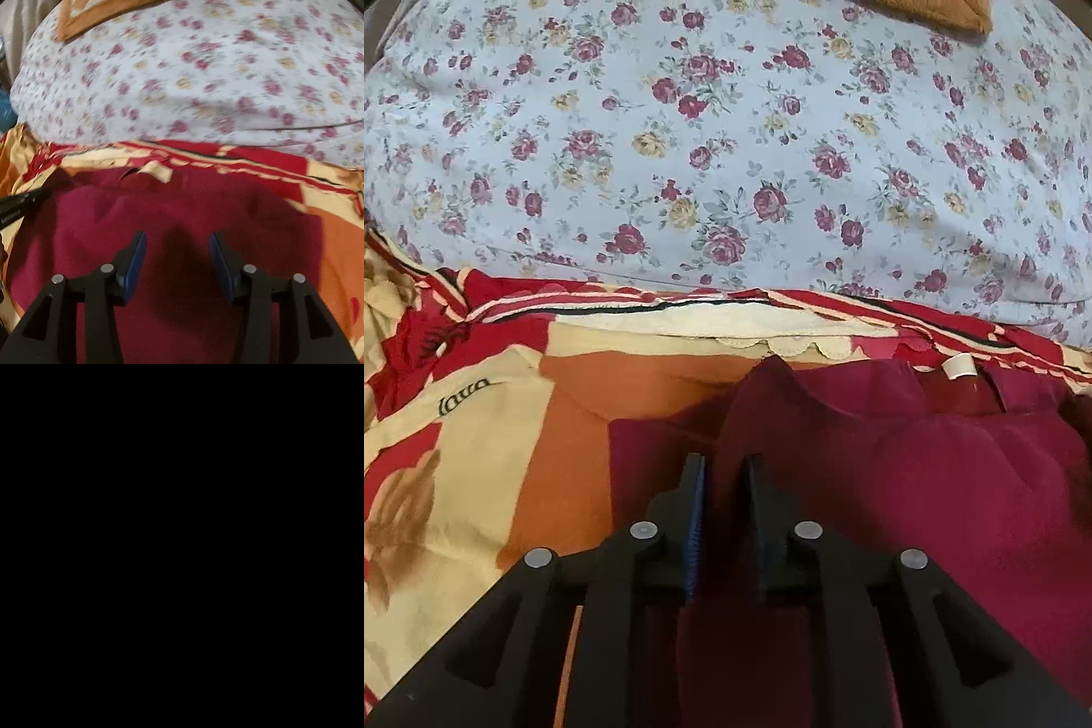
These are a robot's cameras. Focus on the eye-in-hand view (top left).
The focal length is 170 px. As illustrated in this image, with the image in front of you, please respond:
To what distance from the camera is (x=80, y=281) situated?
0.207ft

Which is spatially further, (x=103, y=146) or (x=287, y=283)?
(x=103, y=146)

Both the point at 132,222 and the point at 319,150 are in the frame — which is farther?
the point at 319,150

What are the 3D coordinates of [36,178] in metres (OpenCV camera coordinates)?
(-0.379, -0.015, 0.328)

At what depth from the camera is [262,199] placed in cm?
16.9

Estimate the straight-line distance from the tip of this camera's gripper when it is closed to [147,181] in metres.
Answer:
0.112

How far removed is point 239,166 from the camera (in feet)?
0.774

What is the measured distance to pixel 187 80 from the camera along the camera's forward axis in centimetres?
24.0

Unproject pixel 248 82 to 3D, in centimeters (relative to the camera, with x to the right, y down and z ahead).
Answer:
(10.1, -15.0, 21.2)

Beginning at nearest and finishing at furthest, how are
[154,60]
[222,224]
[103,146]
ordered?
1. [222,224]
2. [154,60]
3. [103,146]

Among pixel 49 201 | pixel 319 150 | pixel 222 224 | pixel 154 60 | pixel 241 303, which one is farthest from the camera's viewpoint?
pixel 154 60

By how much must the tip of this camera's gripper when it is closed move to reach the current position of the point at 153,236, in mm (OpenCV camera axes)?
(-21, 4, 13)

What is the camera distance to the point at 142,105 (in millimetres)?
277

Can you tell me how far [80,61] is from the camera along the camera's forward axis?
11.37 inches

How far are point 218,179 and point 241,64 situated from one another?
18.6 cm

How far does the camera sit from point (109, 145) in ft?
1.105

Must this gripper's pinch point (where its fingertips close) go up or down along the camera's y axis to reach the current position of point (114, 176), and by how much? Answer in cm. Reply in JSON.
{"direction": "up", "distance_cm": 5.2}

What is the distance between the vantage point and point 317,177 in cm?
20.2

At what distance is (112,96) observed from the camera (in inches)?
11.50

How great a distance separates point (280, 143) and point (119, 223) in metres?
0.249

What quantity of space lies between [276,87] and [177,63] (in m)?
0.163

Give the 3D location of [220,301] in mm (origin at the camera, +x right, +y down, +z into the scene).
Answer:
(28, 85, 99)

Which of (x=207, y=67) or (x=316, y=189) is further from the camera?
(x=207, y=67)

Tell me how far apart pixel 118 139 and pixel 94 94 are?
0.121 metres

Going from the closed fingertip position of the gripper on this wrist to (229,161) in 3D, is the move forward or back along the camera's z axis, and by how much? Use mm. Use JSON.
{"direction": "forward", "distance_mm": 118}

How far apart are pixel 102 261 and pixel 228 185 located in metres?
0.156

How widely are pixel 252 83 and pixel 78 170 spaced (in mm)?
357
